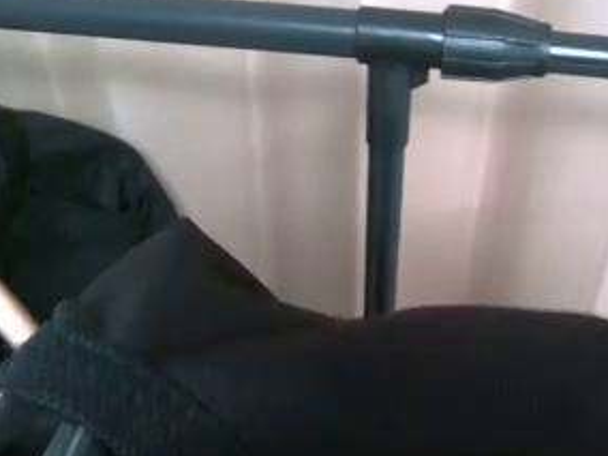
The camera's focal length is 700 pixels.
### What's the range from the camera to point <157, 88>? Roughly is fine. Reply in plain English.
I'd say 0.65 metres.

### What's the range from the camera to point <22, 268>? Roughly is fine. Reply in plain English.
I'd say 0.57 metres.

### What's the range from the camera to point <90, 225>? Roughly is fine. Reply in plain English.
I'd say 0.59 metres.

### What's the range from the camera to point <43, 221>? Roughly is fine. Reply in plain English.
I'd say 0.57 metres.

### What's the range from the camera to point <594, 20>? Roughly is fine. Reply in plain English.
I'd say 0.57 metres.

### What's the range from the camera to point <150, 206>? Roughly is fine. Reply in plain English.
I'd say 0.62 metres.

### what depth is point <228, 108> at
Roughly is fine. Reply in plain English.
Estimated at 0.68 metres.

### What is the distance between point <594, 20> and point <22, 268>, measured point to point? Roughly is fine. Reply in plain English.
Around 0.50 metres.

